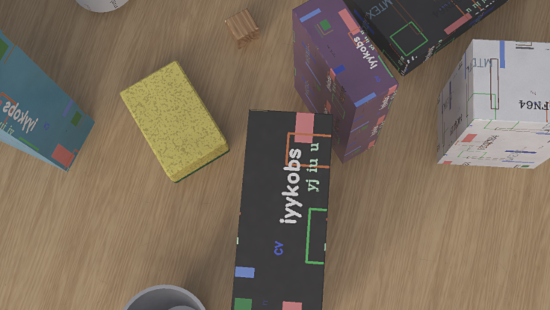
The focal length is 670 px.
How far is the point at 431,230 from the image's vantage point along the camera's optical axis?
64.3cm

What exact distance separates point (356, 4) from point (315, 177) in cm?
27.1

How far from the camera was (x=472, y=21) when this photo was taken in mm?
670

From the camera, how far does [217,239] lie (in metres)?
0.65

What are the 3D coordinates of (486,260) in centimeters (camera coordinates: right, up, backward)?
(20.1, -10.0, -63.4)

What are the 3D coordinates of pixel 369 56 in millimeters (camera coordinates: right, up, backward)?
(71, 74, -501)

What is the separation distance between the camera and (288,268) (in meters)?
0.44

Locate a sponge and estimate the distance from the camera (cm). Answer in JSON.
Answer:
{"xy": [175, 121], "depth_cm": 64.2}

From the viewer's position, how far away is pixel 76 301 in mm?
640

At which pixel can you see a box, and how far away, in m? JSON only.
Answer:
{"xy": [515, 103], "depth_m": 0.519}

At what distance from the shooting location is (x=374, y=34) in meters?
0.68

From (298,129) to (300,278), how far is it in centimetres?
10.2

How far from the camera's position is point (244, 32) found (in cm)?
67.3

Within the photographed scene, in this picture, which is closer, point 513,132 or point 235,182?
point 513,132

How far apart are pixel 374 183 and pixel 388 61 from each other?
129 mm

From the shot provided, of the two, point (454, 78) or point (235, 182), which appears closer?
point (454, 78)

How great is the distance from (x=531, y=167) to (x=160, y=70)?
37.4cm

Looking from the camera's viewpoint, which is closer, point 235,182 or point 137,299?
point 137,299

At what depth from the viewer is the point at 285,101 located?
681mm
